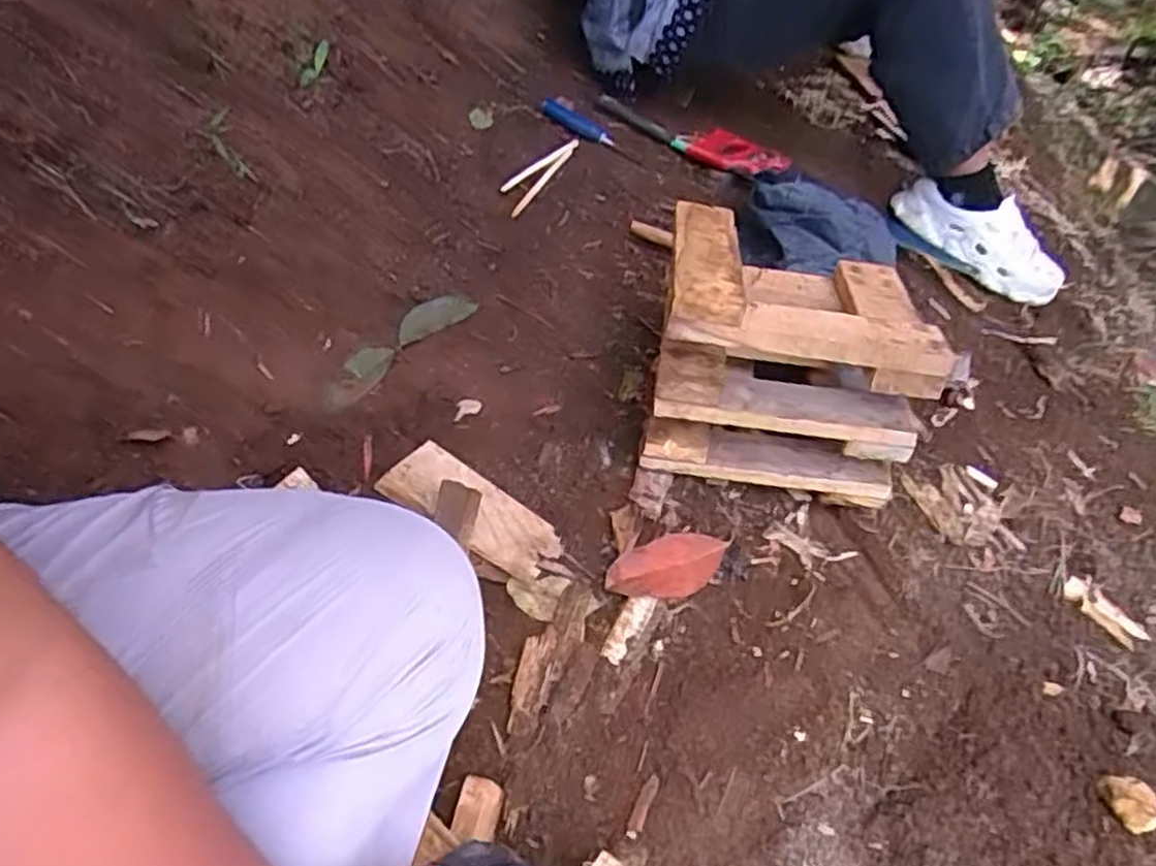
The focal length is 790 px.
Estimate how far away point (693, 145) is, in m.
1.23
